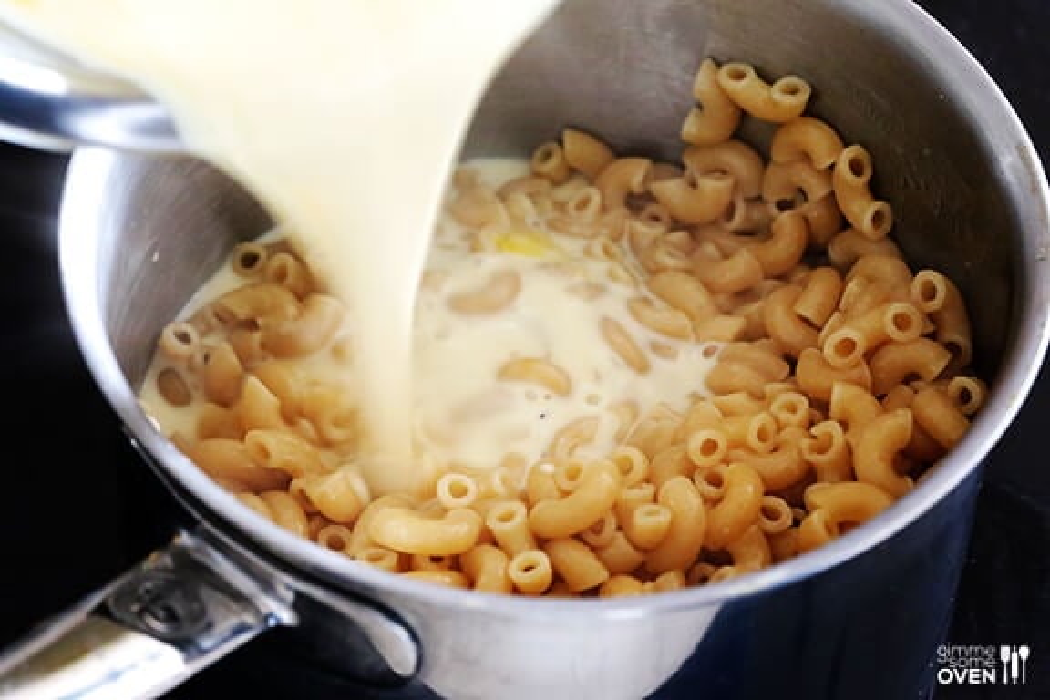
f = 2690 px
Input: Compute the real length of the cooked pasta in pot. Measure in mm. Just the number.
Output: 170
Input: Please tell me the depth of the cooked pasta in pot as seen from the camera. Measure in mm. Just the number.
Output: 577
